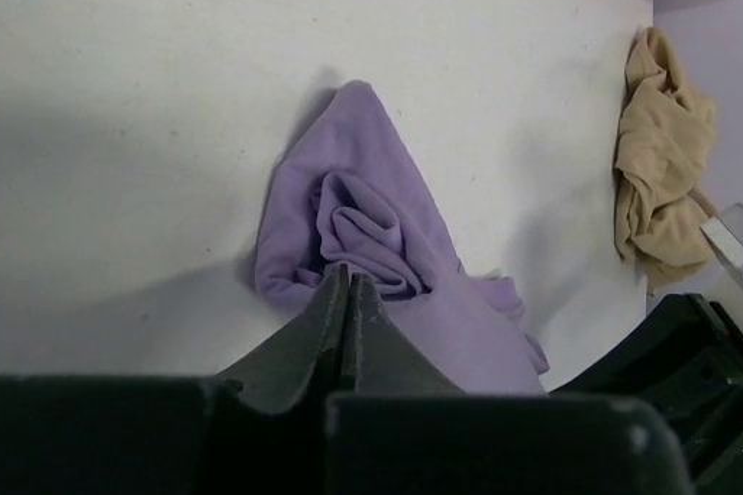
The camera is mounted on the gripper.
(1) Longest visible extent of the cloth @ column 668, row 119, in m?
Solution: About 0.272m.
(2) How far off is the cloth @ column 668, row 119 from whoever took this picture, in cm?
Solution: I'd estimate 55.6cm.
